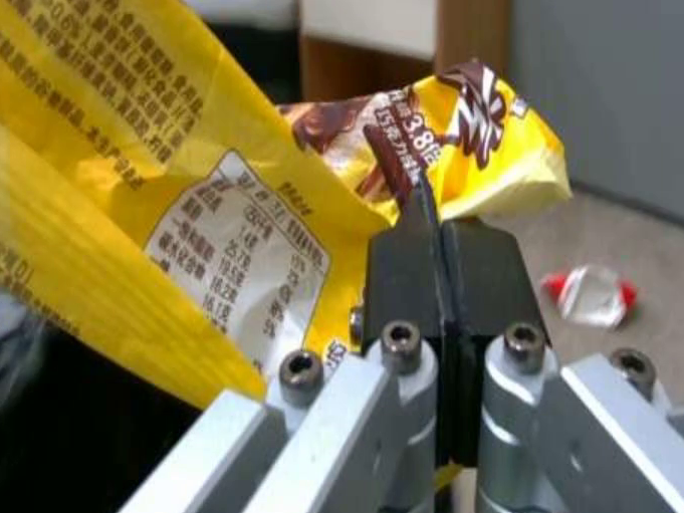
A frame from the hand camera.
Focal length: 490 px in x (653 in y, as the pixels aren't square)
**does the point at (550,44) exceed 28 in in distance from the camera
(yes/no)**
yes

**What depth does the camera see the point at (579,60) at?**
The camera is separated from the point at (579,60) by 39.3 in.

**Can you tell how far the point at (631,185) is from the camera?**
The point at (631,185) has a depth from the camera of 39.8 in.

